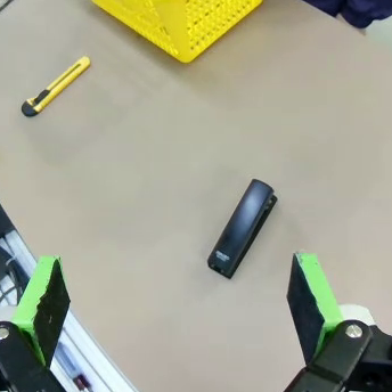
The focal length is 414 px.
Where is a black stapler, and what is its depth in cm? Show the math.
Position in the image: (243, 229)
Endpoints: (218, 271), (267, 184)
Apparent size = √((267 − 218)² + (271 − 184)²) = 100 px
Real size ≈ 11.5 cm
Distance = focal length × real size ÷ apparent size = 414 × 11.5 ÷ 100 = 47.6 cm
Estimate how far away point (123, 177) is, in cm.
57.4
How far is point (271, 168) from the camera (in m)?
0.536
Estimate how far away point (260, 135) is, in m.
0.564
